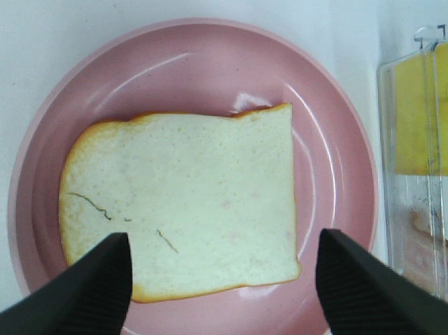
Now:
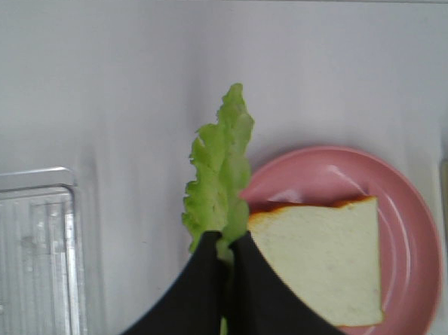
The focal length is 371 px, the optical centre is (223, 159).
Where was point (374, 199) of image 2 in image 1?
[288, 108]
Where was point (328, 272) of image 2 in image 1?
[221, 210]
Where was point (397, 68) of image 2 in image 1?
out of view
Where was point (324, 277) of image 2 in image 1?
[215, 218]
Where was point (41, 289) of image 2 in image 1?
out of view
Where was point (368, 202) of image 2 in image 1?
[279, 111]
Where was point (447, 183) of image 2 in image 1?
[386, 93]
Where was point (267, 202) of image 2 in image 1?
[130, 111]
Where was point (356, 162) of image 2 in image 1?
[264, 54]
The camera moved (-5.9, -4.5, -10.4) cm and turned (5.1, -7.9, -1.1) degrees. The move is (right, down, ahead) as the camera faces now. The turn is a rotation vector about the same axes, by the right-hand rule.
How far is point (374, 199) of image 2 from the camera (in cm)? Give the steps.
In image 1: (288, 108)
Lens distortion: small
Corrected for the turn = (288, 108) rotated by (-5.1, 7.9, 1.1) degrees = (342, 142)
Parallax in y = 142 − 199 = -57 px
Pixels from centre = 142 − 159 = -17 px
Depth = (focal length × move down − pixels from centre × move ahead) ÷ parallax = (371 × (-4.5) − (-17) × (-10.4)) ÷ (-57) = (-1669.5 − 176.8) ÷ (-57) = -1846.3 ÷ (-57) = 32.4 cm
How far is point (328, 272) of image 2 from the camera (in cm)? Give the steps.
In image 1: (221, 210)
Lens distortion: small
Corrected for the turn = (221, 210) rotated by (-5.1, 7.9, 1.1) degrees = (272, 245)
Parallax in x = 272 − 328 = -56 px
Pixels from centre = 272 − 223 = 49 px
Depth = (focal length × move right − pixels from centre × move ahead) ÷ parallax = (371 × (-5.9) − 49 × (-10.4)) ÷ (-56) = (-2188.9 − (-509.6)) ÷ (-56) = -1679.3 ÷ (-56) = 30.0 cm
